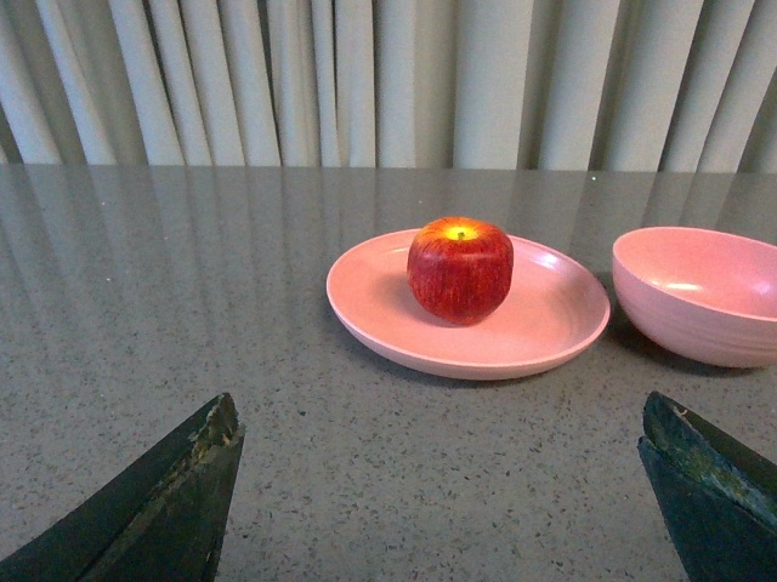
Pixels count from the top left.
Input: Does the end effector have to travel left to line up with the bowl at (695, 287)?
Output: No.
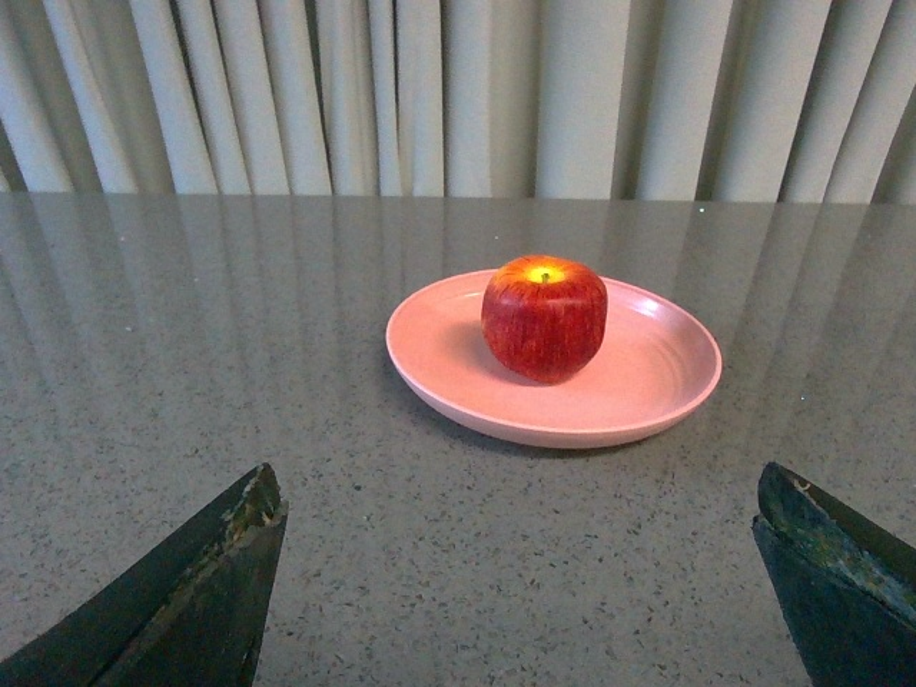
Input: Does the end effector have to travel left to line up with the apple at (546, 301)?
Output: No.
